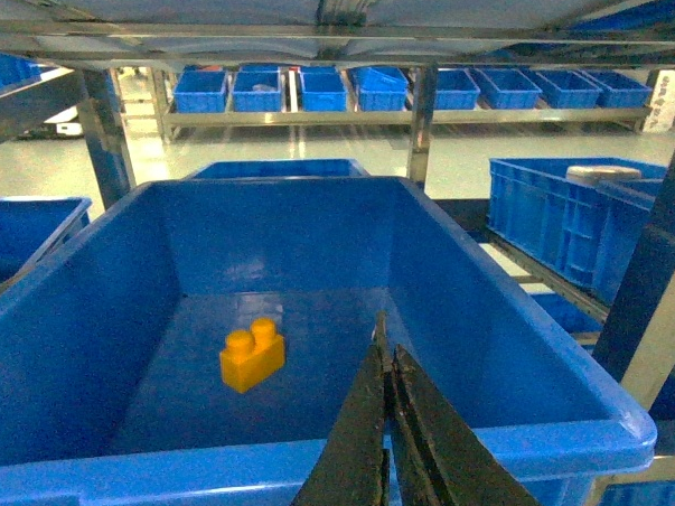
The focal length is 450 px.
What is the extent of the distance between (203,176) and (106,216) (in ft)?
1.541

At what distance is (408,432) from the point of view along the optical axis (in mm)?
83

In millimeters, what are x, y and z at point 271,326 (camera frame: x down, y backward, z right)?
(79, -485, -71)

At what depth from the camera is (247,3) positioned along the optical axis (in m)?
0.366

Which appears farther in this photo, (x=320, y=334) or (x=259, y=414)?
(x=320, y=334)

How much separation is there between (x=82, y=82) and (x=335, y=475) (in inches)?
39.38

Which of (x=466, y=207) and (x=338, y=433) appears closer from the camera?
(x=338, y=433)

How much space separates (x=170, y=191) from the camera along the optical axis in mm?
612

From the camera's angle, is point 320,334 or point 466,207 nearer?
point 320,334

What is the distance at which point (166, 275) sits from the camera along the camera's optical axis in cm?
60.4

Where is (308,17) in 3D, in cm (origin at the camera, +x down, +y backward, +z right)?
(-21.5, -41.3, -2.7)

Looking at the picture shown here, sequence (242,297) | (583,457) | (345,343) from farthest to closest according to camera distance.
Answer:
(242,297), (345,343), (583,457)

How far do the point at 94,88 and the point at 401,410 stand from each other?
3.276 ft

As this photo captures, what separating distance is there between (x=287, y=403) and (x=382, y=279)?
267 mm

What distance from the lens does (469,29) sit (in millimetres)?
467

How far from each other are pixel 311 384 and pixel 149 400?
6.59 inches

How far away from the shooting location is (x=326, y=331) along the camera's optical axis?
576mm

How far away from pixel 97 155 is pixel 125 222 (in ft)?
1.856

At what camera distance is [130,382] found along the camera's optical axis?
0.465m

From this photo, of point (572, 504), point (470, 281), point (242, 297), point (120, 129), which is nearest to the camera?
point (572, 504)

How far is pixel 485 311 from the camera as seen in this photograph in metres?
0.338

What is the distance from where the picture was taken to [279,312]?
2.026 ft

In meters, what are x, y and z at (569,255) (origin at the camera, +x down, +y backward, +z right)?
(0.005, -0.750, 0.390)
